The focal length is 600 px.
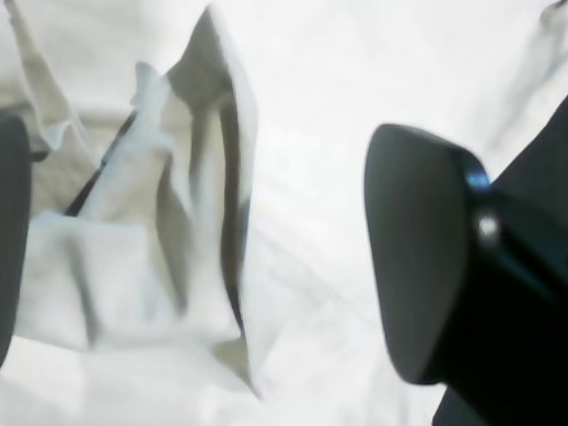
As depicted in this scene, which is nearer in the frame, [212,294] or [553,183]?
[212,294]

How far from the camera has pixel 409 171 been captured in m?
0.089

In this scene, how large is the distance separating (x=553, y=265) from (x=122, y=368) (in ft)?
0.471

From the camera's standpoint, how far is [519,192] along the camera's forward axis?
0.267 m

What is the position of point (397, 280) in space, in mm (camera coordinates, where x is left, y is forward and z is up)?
(-16, 93, -10)

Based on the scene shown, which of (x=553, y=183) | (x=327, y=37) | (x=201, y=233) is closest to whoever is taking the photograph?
(x=201, y=233)

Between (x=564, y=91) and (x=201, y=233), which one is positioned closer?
(x=201, y=233)

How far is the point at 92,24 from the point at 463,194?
12.1 cm

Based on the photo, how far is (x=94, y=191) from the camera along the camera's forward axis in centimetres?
13.9

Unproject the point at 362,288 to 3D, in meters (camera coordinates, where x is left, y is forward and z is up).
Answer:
(-0.025, 0.202, -0.025)

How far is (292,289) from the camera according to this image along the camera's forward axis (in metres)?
0.179

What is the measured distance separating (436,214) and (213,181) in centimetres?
6.0

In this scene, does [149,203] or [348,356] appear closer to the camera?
[149,203]

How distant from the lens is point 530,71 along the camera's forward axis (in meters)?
0.206

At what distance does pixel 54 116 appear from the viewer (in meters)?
0.132

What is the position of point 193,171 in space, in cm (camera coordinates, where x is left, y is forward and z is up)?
(2.0, 13.2, 0.9)

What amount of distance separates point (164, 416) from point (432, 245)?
5.43 inches

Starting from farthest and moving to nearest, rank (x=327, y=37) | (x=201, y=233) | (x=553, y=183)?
(x=553, y=183) → (x=327, y=37) → (x=201, y=233)

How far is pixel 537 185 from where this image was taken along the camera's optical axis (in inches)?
10.77

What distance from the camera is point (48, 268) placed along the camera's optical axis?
13.0cm

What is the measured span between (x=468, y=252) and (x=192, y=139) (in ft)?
0.245

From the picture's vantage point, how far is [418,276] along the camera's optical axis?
88 millimetres
